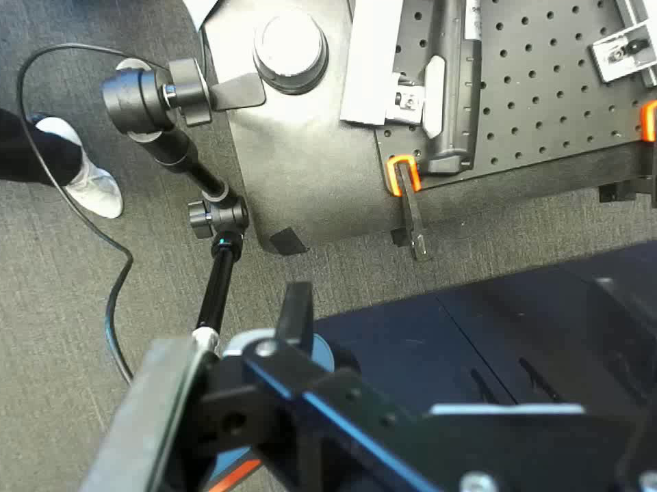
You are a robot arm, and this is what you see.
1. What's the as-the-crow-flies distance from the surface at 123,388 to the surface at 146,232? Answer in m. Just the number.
0.44
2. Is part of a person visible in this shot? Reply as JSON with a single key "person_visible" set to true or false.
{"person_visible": true}
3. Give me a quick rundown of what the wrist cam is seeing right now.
Looking down at a dark work surface with a perforated panel, a round silver-topped object and some clamped hardware on it. A black jointed arm with a cable stands to the left over grey carpet, and someone's white shoe shows at the left edge. Blurry dark gripper parts fill the bottom of the frame.
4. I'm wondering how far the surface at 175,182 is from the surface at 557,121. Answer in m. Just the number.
1.00
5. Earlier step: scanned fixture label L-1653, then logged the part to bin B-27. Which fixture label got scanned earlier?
The fixture label scanned was L-1653.
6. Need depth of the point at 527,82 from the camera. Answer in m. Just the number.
0.47
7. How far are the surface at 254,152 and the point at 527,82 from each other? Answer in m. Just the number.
0.27
